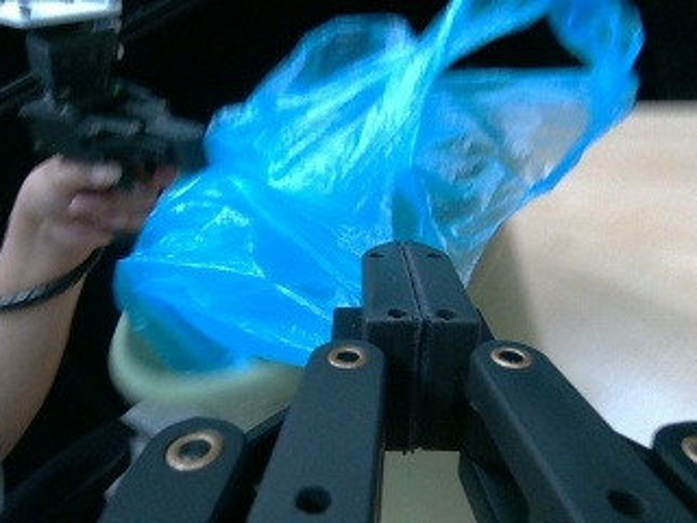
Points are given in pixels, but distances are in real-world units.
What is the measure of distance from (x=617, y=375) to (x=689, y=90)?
1504 millimetres

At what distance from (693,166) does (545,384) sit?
1.626 ft

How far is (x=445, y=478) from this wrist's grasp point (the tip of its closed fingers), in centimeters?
24.7

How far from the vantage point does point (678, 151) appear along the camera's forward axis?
47.2 centimetres

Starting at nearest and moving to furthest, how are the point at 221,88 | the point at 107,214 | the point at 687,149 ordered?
1. the point at 107,214
2. the point at 687,149
3. the point at 221,88

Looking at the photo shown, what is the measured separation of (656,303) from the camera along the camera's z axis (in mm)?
342

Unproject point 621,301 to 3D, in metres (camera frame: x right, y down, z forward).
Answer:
(0.210, 0.031, 0.359)

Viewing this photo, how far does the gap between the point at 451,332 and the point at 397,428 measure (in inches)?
0.81

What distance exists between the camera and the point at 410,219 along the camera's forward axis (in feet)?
0.590

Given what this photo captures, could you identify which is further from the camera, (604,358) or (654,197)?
(654,197)

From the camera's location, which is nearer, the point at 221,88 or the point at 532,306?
the point at 532,306

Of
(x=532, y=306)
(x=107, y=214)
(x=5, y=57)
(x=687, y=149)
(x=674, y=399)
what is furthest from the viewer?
(x=5, y=57)

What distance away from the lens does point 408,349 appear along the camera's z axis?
3.18 inches

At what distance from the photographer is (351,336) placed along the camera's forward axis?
3.60 inches

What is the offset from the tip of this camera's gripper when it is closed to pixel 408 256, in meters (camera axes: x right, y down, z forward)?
(0.005, -0.008, 0.006)

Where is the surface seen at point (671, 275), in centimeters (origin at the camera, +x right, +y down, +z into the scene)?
(24.7, 1.1, 35.6)

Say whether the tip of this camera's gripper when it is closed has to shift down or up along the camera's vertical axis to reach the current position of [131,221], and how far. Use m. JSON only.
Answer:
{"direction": "up", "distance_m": 0.036}

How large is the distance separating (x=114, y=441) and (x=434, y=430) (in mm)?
549

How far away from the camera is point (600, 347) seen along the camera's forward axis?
336 mm

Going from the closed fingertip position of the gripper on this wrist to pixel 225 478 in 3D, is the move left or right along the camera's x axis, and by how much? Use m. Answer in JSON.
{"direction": "left", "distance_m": 0.024}

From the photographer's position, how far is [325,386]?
0.217ft

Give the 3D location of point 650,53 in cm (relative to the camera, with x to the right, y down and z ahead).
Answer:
(90.4, -62.4, 139.6)

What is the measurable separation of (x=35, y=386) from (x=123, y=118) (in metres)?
0.256

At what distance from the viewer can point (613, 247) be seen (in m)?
0.410

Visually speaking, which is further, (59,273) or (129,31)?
(129,31)

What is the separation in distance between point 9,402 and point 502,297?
0.432 m

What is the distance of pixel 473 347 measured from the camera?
0.080 m
